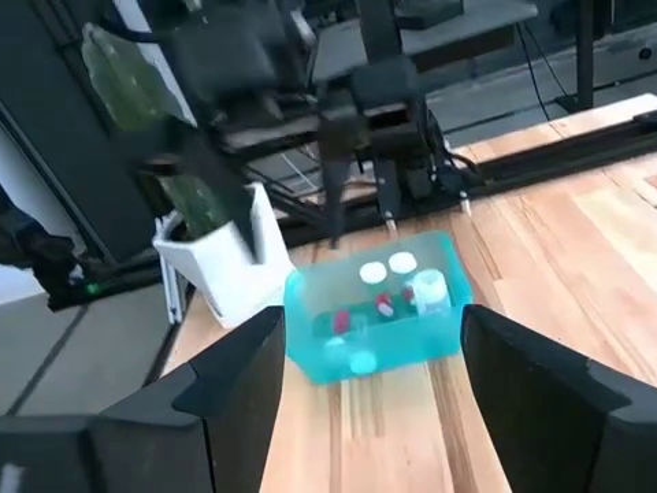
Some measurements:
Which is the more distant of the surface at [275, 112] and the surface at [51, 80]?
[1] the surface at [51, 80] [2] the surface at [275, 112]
[1]
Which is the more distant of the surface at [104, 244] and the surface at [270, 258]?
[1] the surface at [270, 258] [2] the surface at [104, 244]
[2]
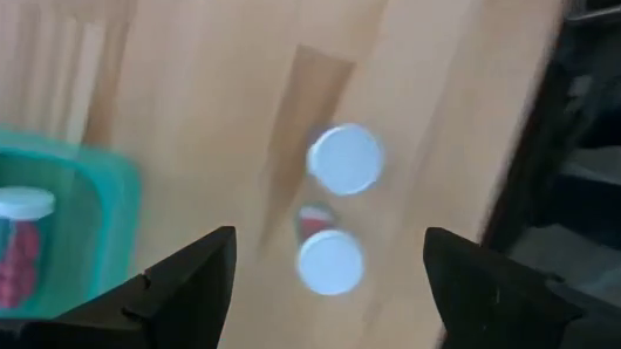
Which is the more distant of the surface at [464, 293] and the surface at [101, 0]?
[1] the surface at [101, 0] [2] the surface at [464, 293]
[1]
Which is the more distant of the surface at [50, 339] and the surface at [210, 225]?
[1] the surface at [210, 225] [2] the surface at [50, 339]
[1]
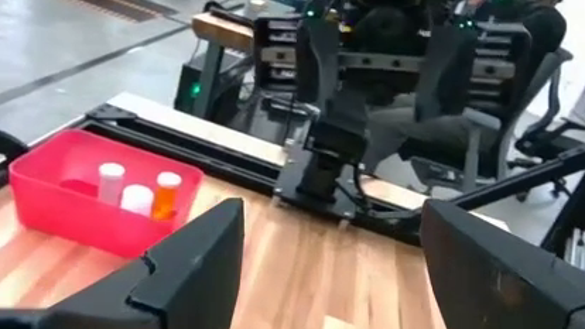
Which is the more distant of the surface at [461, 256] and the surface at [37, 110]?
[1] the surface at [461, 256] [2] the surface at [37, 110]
[2]
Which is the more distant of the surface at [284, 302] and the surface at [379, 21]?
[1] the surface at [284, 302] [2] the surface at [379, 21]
[1]
